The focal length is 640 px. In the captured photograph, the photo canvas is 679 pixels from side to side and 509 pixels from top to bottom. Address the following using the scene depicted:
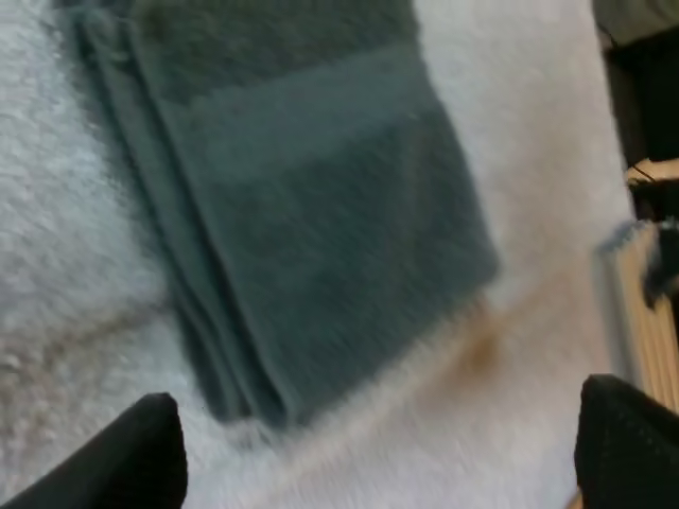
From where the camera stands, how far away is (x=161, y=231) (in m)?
0.163

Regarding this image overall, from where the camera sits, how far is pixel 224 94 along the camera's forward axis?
180 mm

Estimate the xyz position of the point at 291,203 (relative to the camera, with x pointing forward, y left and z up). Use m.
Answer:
(0.195, 0.019, 0.019)

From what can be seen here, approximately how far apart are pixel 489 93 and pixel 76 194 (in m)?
0.197

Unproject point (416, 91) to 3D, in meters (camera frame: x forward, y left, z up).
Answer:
(0.248, -0.024, 0.067)

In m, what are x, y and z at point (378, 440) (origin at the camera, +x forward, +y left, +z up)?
(0.221, -0.008, -0.060)

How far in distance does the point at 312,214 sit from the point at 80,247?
0.074 metres

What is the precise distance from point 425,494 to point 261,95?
152 mm

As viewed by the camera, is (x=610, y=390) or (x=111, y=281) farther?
(x=111, y=281)

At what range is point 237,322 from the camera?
180 mm

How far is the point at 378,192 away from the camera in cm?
22.8

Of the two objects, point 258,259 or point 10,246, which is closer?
point 10,246

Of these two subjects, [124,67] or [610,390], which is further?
[124,67]

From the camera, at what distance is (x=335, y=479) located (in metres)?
0.203

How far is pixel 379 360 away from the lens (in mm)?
223

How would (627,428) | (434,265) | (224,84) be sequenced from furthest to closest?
(434,265) → (224,84) → (627,428)

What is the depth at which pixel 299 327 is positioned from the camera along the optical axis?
0.194 metres

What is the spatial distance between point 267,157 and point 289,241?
25 mm

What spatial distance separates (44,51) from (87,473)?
0.112 meters

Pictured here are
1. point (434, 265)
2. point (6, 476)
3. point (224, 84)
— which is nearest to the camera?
point (6, 476)

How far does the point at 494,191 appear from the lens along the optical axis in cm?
29.1

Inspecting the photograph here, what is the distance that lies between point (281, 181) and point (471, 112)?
0.119 metres

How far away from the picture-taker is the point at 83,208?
0.150m
